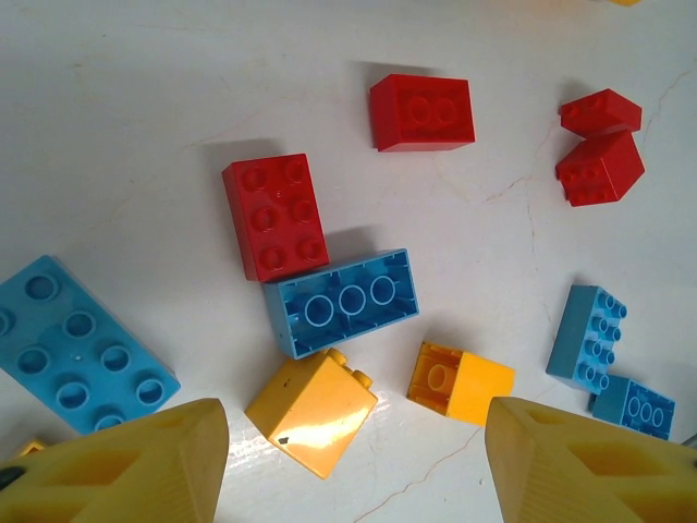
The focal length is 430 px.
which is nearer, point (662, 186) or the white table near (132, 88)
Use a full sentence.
Between point (662, 186) and the white table near (132, 88), the one that comes first in depth is the white table near (132, 88).
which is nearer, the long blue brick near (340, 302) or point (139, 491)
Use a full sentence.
Between the long blue brick near (340, 302) and point (139, 491), the one that comes first in depth is point (139, 491).
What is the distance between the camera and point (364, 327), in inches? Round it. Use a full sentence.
The distance from the camera to point (364, 327) is 7 inches.
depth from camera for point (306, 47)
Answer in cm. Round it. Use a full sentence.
The distance from the camera to point (306, 47) is 20 centimetres.
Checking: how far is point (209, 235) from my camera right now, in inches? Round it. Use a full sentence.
From the lens, point (209, 235) is about 7 inches away.
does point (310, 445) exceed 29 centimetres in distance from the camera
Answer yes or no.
no
